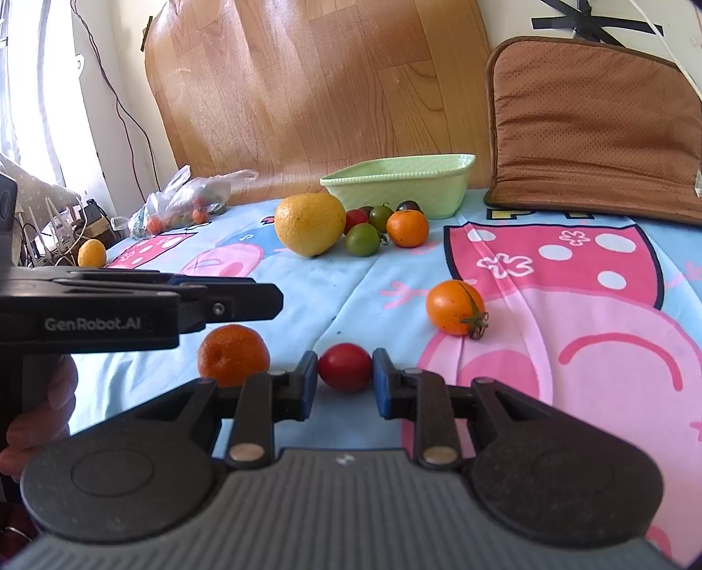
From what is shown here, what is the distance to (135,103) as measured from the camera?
2.216ft

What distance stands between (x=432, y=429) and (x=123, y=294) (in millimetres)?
91

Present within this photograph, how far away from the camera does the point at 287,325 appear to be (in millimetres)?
215

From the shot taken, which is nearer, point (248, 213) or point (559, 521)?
point (559, 521)

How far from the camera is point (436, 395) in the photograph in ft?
0.268

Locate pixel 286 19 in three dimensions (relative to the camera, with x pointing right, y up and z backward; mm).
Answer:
(-96, 451, -421)

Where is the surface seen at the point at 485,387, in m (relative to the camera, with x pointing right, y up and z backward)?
(0.041, -0.030, -0.084)

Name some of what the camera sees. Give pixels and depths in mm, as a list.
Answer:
- red tomato (345, 366): 134 mm
- small yellow fruit (92, 252): 484 mm

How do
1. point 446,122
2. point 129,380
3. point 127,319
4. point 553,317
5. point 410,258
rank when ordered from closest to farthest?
point 127,319, point 553,317, point 129,380, point 410,258, point 446,122

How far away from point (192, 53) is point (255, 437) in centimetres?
77.2

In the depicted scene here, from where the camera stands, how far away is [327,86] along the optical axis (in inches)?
18.61

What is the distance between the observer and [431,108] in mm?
437

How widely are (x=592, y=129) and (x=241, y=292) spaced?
0.484 m

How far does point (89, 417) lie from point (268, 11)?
0.635m

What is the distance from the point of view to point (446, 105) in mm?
424

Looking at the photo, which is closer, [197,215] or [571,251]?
[571,251]

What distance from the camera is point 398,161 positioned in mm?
461

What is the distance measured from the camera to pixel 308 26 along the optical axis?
16.33 inches
